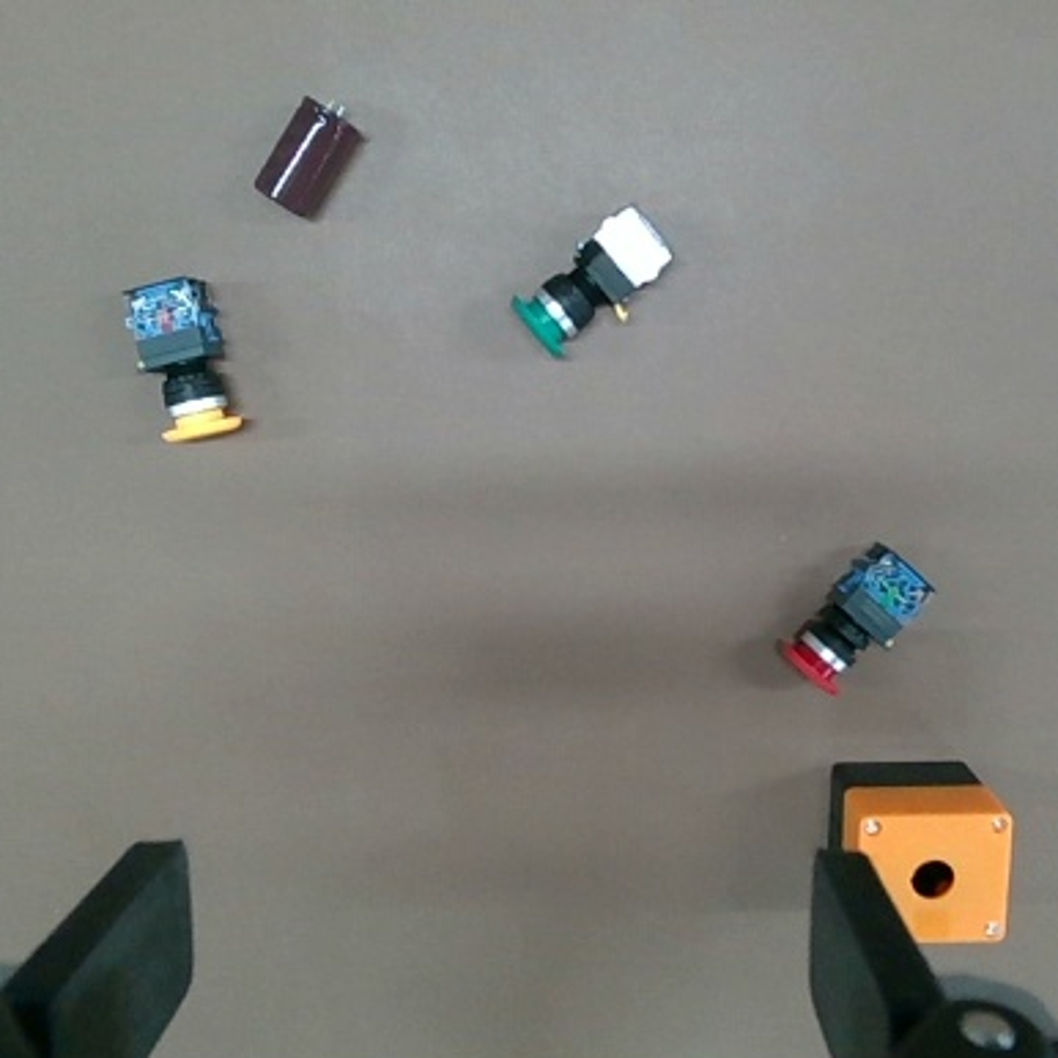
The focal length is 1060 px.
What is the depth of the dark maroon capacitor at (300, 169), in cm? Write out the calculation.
Physical span ≈ 5.4 cm
Edge pixels: (279, 204), (339, 109)
Span in the image = √((339 − 279)² + (204 − 109)²) = 112 px
Distance = focal length × physical span ÷ span in the image = 1060 × 5.4 ÷ 112 = 51.1 cm
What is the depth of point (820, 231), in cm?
53.7
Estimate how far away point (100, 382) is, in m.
0.552
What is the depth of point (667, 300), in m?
0.544
